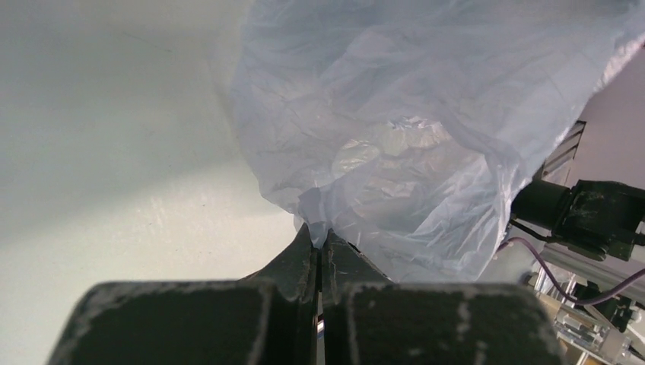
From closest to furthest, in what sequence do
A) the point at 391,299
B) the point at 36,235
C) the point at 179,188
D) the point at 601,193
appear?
the point at 391,299, the point at 36,235, the point at 179,188, the point at 601,193

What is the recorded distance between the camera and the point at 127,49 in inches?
5.22

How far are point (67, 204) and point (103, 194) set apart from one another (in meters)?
0.014

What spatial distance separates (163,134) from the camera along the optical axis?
5.99 inches

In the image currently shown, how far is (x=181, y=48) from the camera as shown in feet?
0.476

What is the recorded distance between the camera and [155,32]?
0.137 meters

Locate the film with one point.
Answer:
(395, 144)

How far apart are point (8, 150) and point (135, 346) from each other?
13.6 cm

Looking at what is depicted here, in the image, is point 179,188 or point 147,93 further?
point 179,188

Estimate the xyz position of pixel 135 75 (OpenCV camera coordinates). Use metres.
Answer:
(-0.080, -0.046, 0.137)

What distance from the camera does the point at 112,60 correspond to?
131 millimetres

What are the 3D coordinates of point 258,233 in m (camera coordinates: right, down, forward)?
(-0.042, 0.031, 0.207)

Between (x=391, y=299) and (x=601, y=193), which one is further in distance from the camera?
(x=601, y=193)

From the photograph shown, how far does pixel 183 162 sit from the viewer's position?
162 mm

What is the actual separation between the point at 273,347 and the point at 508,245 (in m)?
0.604

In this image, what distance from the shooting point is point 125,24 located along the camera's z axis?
0.129 metres

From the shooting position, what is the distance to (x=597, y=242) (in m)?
0.375

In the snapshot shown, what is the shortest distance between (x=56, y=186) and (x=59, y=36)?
0.058 metres
